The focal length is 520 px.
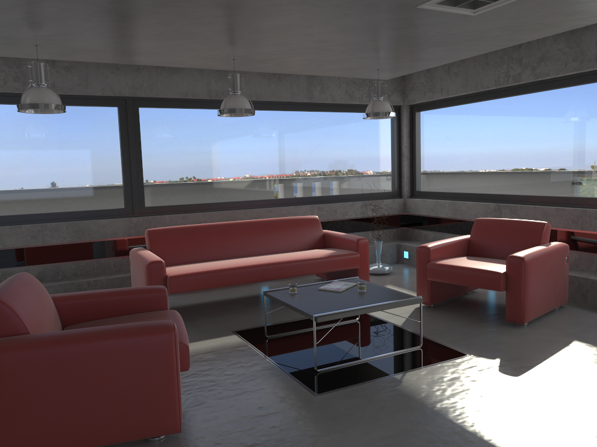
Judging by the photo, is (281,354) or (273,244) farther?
(273,244)

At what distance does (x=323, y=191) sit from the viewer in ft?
25.8

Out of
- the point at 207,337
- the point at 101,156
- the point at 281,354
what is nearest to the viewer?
the point at 281,354

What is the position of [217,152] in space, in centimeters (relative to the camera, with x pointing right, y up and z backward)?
(-110, 96, -704)

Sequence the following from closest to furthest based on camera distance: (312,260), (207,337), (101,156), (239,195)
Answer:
1. (207,337)
2. (312,260)
3. (101,156)
4. (239,195)

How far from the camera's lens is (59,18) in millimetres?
3705

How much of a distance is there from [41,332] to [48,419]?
523 millimetres

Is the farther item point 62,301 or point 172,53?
point 172,53

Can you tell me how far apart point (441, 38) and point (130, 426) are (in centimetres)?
401

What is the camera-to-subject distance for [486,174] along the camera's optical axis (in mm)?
7090

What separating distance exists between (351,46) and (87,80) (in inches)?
127

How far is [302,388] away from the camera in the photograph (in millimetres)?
3572

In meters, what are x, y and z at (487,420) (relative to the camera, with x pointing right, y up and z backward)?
(1.11, -1.16, -3.05)

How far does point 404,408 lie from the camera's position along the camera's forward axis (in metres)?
3.23

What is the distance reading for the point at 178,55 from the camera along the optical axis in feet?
16.4

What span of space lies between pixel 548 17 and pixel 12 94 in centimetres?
548

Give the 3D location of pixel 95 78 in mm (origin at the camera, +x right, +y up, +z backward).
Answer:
(-2408, 1717, -6129)

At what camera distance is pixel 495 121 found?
22.6ft

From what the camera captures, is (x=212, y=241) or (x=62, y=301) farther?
(x=212, y=241)

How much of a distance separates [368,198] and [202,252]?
3.21 meters

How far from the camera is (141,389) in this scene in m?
2.83

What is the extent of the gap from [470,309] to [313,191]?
3183 millimetres

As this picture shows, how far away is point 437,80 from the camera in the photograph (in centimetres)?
752
